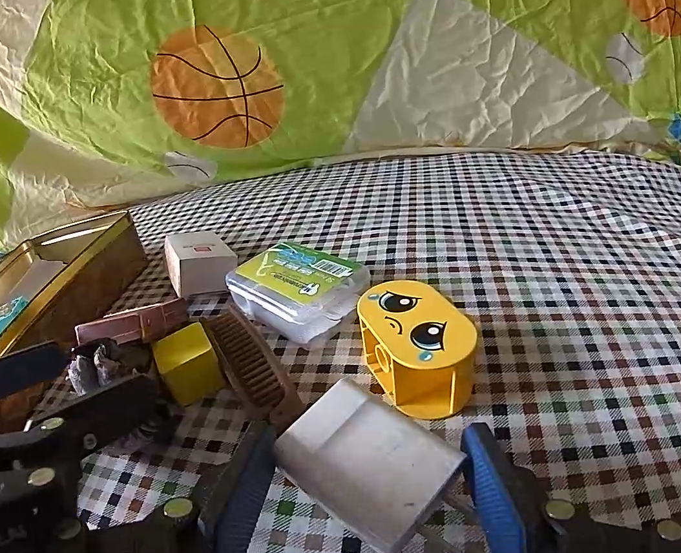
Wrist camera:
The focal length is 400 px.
Relative to the camera, point <552, 347> sits at a depth of 0.172 meters.
Relative to point <618, 261>, point <398, 112> is further back by 0.186 meters.
Of point <540, 444> and point <289, 181>, nearest the camera position is point <540, 444>.
Of point <151, 550> and point <57, 322>, nearest the camera position is point <151, 550>.
The segment joining point <57, 322> and point <289, 181> has a length of 0.294 meters.
